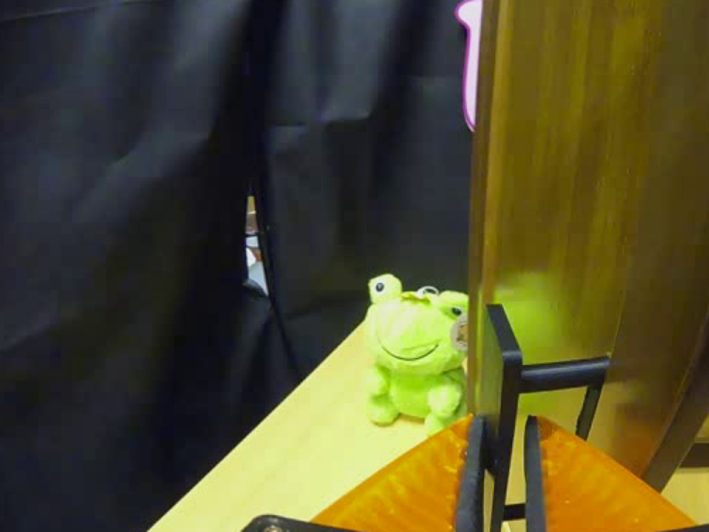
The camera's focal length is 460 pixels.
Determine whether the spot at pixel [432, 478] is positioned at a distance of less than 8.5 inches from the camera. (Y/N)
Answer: Y
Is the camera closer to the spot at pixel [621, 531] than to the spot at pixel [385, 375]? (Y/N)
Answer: Y
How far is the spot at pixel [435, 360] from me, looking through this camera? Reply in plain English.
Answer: 9.2 inches, roughly.
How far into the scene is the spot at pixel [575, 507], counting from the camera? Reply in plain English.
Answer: Somewhere near 2.9 inches.
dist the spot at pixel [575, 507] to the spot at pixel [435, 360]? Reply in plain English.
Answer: approx 6.3 inches
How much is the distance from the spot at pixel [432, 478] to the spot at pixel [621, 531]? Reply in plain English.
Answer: I get 1.8 inches.
